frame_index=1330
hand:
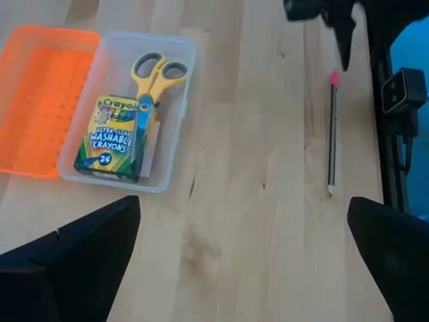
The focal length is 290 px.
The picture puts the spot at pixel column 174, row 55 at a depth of 42 centimeters.
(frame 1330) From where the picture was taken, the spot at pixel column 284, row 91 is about 40 centimeters away.
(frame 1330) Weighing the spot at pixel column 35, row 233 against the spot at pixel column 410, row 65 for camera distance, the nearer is the spot at pixel column 35, row 233.
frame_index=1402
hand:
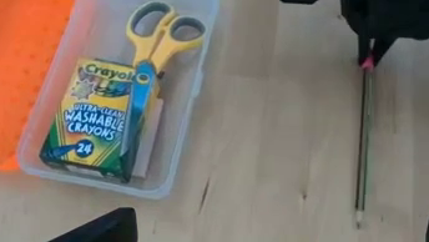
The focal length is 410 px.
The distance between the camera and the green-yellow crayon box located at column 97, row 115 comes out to 35 centimeters.
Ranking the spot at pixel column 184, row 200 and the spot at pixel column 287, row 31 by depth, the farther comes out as the spot at pixel column 287, row 31.
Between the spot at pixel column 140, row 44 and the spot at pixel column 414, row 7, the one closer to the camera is the spot at pixel column 414, row 7.
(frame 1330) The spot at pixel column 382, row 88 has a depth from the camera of 38 centimeters.
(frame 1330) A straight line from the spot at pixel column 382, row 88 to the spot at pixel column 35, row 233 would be 48 centimeters long.
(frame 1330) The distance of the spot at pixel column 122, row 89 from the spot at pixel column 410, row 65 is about 142 centimeters.
